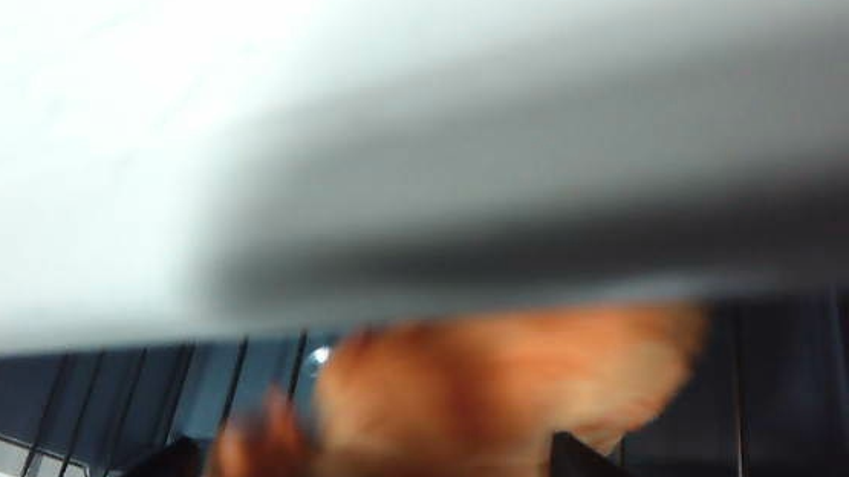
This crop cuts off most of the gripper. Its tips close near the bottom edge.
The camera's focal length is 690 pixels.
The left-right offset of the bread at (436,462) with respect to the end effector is 0.01 metres right.
